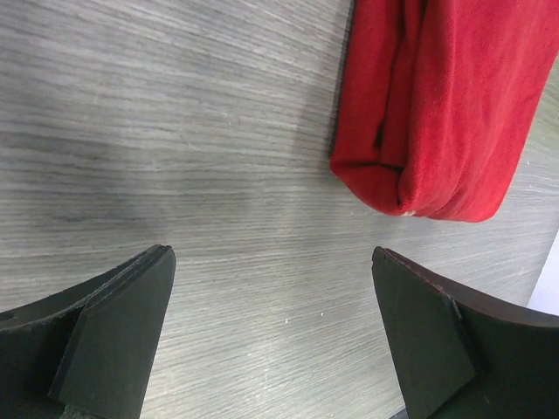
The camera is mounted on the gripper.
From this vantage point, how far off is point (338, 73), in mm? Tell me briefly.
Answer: Close to 191 mm.
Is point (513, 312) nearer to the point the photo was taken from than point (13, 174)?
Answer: Yes
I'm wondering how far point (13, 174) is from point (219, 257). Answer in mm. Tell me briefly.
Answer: Straight line: 95 mm.
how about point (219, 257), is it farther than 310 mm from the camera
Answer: No
